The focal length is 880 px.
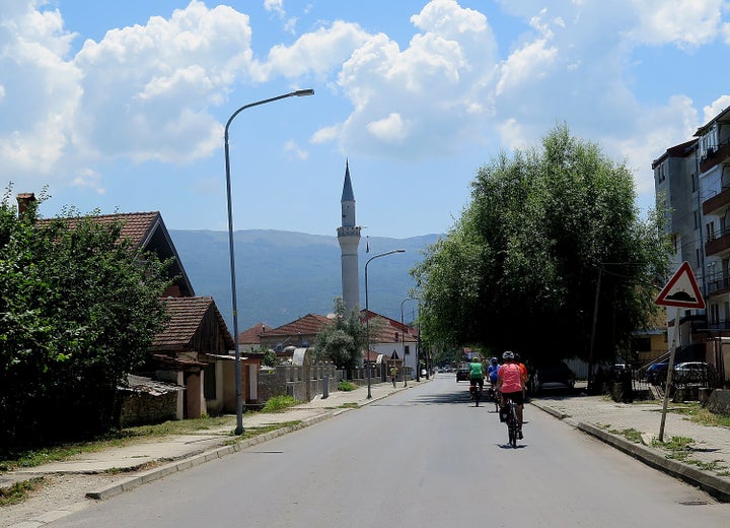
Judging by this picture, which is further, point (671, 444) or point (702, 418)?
point (702, 418)

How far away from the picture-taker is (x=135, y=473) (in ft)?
44.8

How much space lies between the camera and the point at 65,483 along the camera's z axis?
12672 millimetres

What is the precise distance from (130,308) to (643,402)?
1802 centimetres

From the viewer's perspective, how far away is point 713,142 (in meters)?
50.0

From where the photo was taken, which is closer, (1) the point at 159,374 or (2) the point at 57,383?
(2) the point at 57,383

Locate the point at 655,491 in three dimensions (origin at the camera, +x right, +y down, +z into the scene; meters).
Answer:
(3.52, 2.76, 10.71)

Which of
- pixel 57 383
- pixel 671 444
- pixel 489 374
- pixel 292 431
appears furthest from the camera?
pixel 489 374

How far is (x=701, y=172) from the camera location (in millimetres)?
52906

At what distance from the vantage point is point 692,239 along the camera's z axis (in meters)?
58.4

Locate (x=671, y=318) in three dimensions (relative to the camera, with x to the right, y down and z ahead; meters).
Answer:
(23.21, 4.11, 66.81)

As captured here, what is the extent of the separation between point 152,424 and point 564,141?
91.4 ft

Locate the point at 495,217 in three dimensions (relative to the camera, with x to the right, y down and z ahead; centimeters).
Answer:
(651, -230, 4409)

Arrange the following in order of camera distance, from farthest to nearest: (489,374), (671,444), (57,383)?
1. (489,374)
2. (57,383)
3. (671,444)

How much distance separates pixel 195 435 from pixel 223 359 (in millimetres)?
12499

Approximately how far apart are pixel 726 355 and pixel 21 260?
59.6ft

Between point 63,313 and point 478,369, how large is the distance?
1944 cm

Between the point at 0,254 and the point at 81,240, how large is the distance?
6804 millimetres

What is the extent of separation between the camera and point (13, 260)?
45.2ft

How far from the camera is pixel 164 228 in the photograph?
116 ft

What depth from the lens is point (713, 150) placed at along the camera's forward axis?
1941 inches

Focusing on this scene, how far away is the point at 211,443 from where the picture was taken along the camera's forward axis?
63.2ft

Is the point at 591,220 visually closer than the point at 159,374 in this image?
No
